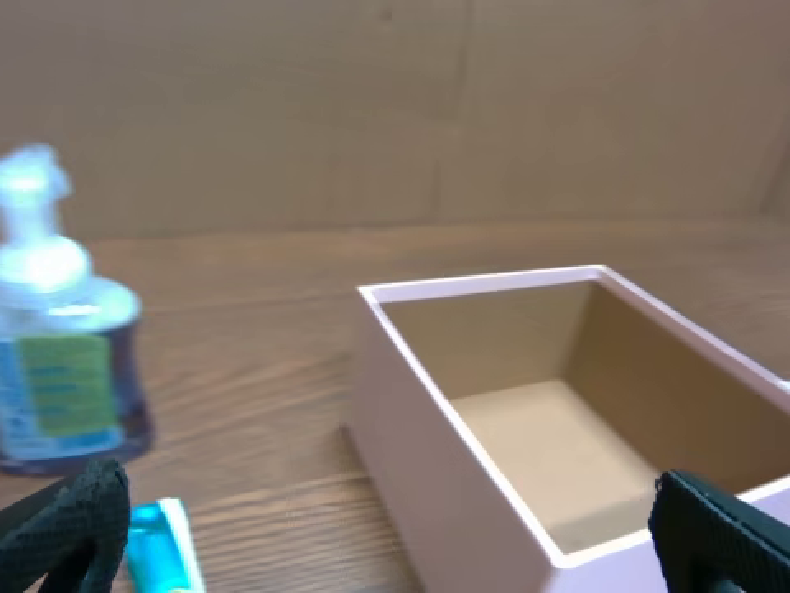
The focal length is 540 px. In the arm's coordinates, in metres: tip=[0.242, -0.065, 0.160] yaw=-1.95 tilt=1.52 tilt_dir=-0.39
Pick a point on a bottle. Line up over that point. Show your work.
Bottle: at (41, 328)
Spot straight below the gripper: below the picture
Error right in the picture: about -0.154 m
Error up in the picture: about 0.142 m
Picture right, in the arm's axes = (cos(yaw), sin(yaw)) = (cos(-1.95), sin(-1.95)) = (-0.370, -0.929)
Picture up, in the arm's axes = (-sin(yaw), cos(yaw)) = (0.929, -0.370)
Move = error right * picture right + error up * picture up = -0.154 * (-0.370, -0.929) + 0.142 * (0.929, -0.370) = (0.189, 0.091) m
Goal = tip + move = (0.242, -0.065) + (0.189, 0.091) = (0.431, 0.026) m
Length of the move = sqrt(0.189^2 + 0.091^2) = 0.210 m
Lined up before moving (within 0.02 m)? 0.210 >= 0.02, so no
